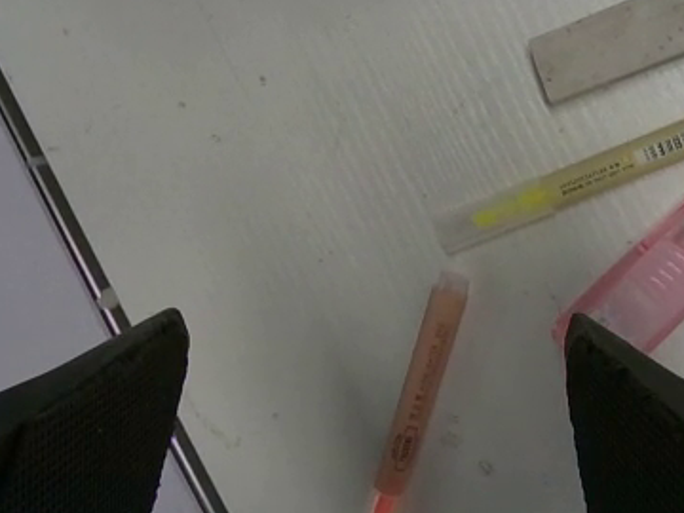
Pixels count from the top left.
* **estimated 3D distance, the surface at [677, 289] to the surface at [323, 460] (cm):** 14
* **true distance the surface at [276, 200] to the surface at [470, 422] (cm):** 10
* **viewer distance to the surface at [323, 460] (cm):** 28
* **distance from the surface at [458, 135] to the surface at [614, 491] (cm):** 15
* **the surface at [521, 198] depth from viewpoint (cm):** 23
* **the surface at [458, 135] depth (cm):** 24
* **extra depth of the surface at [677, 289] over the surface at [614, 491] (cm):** 10
